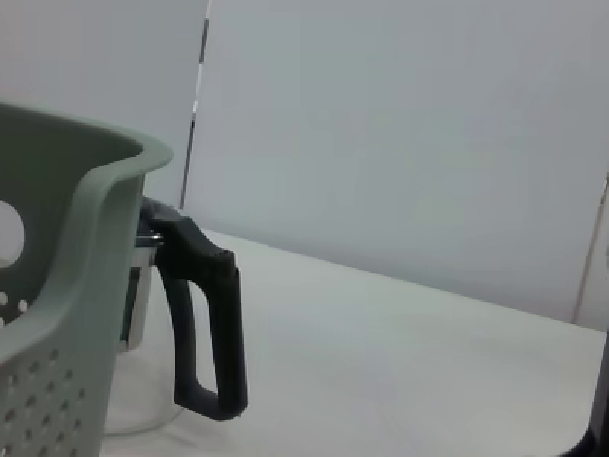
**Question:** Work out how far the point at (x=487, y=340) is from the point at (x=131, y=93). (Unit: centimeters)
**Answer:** approx. 35.8 centimeters

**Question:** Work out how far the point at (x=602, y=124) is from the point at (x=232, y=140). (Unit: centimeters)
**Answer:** approx. 33.7 centimeters

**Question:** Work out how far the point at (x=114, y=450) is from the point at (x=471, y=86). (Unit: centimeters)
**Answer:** approx. 48.7 centimeters

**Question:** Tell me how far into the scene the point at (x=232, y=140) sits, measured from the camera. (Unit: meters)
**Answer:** approx. 0.899 meters

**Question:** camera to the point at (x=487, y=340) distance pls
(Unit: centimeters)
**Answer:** approx. 76.3 centimeters

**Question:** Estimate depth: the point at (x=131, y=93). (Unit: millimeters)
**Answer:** approx. 776 millimeters

